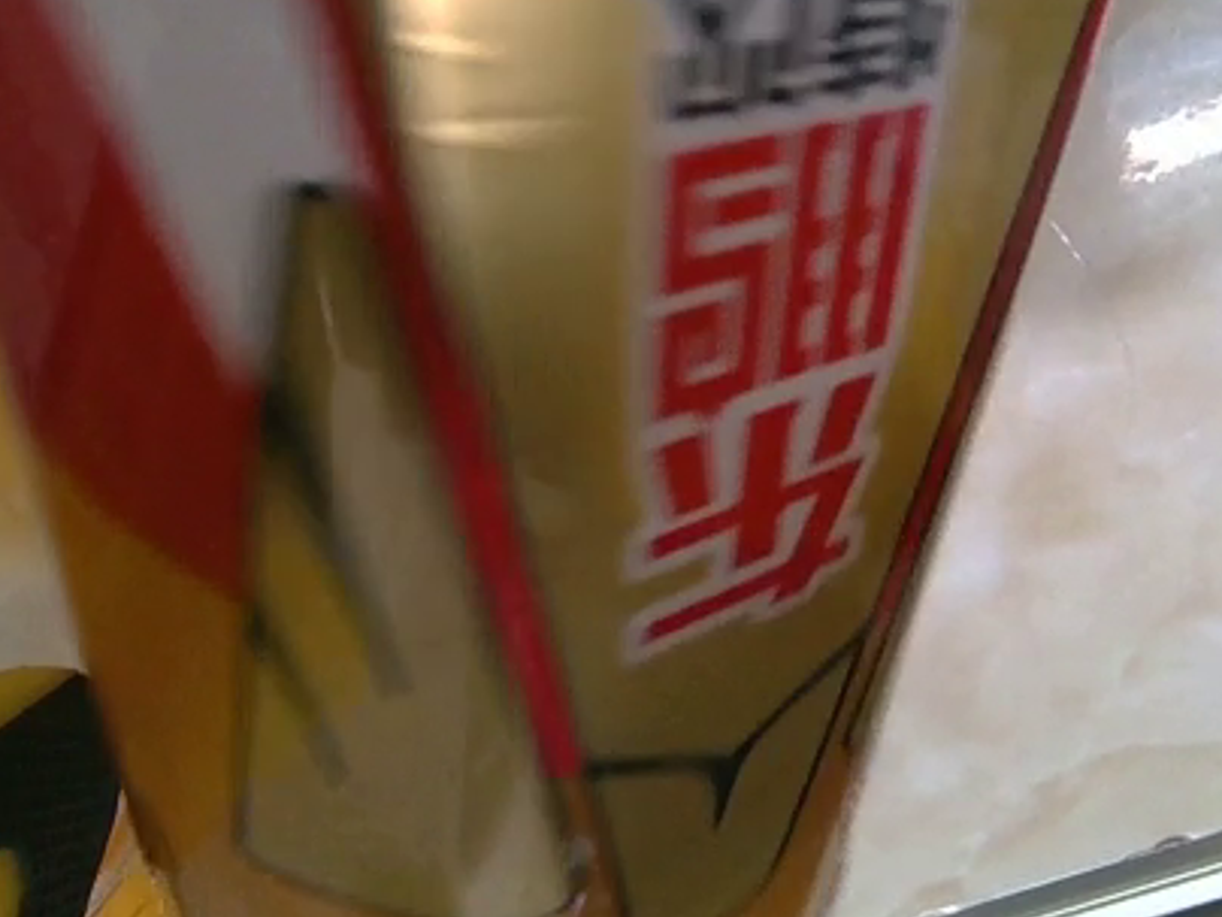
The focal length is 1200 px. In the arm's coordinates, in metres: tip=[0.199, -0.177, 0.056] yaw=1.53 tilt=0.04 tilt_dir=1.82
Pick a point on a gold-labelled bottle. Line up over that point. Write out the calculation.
Gold-labelled bottle: at (648, 325)
Where the gripper would land: (697, 737)
Error right in the image ~ -0.004 m
Error up in the image ~ 0.048 m
Image right, in the arm's axes = (cos(yaw), sin(yaw)) = (cos(1.53), sin(1.53)) = (0.041, 0.999)
Image up, in the arm's axes = (-sin(yaw), cos(yaw)) = (-0.999, 0.041)
Move = error right * image right + error up * image up = -0.004 * (0.041, 0.999) + 0.048 * (-0.999, 0.041) = (-0.048, -0.002) m
Target = tip + move = (0.199, -0.177) + (-0.048, -0.002) = (0.151, -0.179) m
Length of the move = sqrt((-0.048)**2 + (-0.002)**2) = 0.048 m
Lined up before moving (within 0.02 m)? 0.048 >= 0.02, so no
